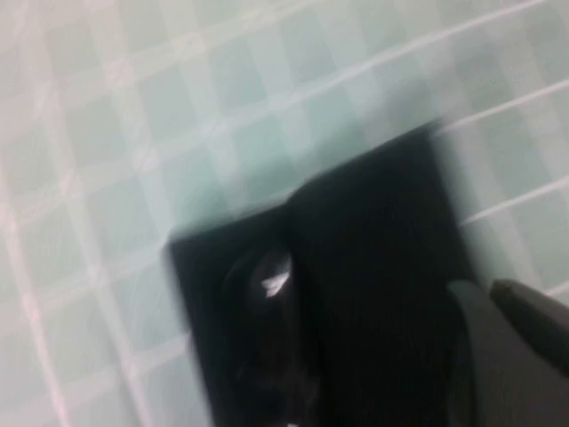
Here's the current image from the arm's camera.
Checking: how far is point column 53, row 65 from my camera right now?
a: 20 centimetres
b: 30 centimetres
b

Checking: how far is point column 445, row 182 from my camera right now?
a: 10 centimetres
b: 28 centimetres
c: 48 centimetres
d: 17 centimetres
b

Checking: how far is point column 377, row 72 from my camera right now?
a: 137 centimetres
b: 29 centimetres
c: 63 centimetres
b

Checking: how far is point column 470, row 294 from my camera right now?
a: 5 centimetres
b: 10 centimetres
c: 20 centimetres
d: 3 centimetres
b

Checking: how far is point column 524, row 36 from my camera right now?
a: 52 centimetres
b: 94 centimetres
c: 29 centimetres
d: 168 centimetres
c

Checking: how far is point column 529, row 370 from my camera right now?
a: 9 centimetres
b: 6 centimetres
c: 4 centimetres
b

